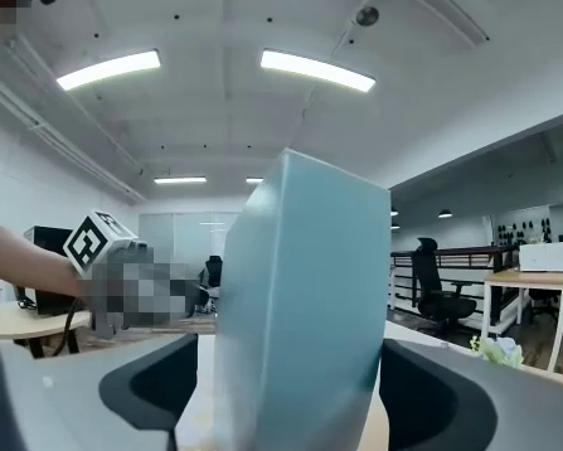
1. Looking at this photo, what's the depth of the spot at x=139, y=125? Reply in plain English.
From the lens, the spot at x=139, y=125 is about 3.16 m away.
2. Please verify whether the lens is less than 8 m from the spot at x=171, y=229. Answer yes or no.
yes
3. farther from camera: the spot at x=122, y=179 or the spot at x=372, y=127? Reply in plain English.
In this photo, of the spot at x=122, y=179 and the spot at x=372, y=127, the more distant one is the spot at x=122, y=179.
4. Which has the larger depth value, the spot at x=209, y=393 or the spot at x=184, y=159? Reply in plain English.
Ranking the spot at x=209, y=393 and the spot at x=184, y=159 by depth, the farther comes out as the spot at x=184, y=159.
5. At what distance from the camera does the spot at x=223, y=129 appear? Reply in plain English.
The picture puts the spot at x=223, y=129 at a depth of 3.76 m.
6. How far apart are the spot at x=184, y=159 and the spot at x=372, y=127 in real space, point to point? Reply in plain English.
The 3D distance between the spot at x=184, y=159 and the spot at x=372, y=127 comes to 4.45 m.
